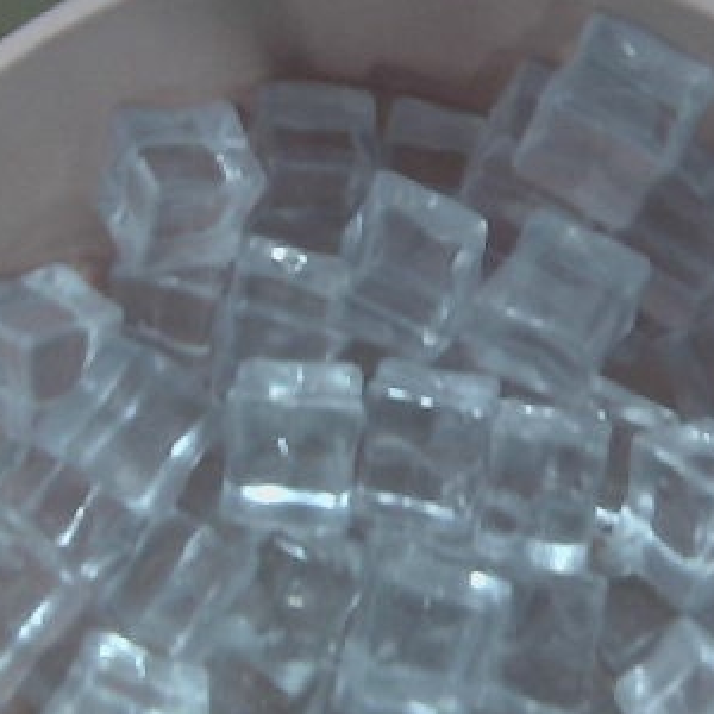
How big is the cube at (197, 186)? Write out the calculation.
Physical size ≈ 2.8 cm
Opposite edges: (100, 192), (261, 183)
Size in pixels = √((261 − 100)² + (192 − 183)²) = 161 px
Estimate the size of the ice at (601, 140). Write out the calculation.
Physical size ≈ 3.0 cm
Opposite edges: (565, 201), (661, 42)
Size in pixels = √((661 − 565)² + (201 − 42)²) = 186 px
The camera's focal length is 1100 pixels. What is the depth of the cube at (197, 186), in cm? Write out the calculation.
Distance = focal length × physical size ÷ size in pixels = 1100 × 2.8 ÷ 161 = 19.1 cm
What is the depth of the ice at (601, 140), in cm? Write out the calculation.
Distance = focal length × physical size ÷ size in pixels = 1100 × 3.0 ÷ 186 = 17.7 cm
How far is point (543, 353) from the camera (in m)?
0.188
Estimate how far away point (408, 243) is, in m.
0.192
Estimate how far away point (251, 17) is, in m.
0.171
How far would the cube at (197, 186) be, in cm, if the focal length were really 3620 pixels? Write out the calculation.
Distance = focal length × physical size ÷ size in pixels = 3620 × 2.8 ÷ 161 = 63.0 cm
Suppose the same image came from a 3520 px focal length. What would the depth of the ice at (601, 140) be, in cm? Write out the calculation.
Distance = focal length × physical size ÷ size in pixels = 3520 × 3.0 ÷ 186 = 56.8 cm
